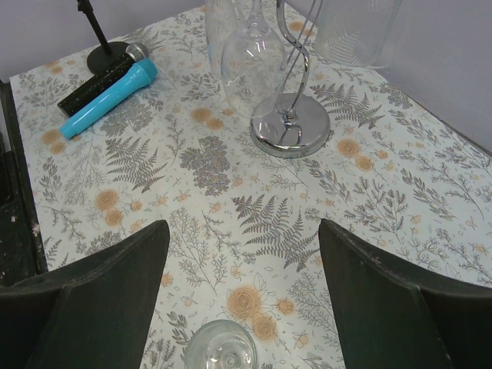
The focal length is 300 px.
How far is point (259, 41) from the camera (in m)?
0.358
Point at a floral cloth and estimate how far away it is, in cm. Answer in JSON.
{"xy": [173, 157], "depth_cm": 54.8}
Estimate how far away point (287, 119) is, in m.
0.540
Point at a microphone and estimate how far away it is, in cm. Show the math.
Position in the image: (142, 72)
Opposite edges: (66, 137), (153, 64)
Apparent size = sqrt((153 - 66)^2 + (137 - 64)^2) = 114 px
Actual size: about 23.0 cm
Distance = focal length * actual size / apparent size = 300 * 23.0 / 114 = 60.5 cm
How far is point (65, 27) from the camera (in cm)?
72.2
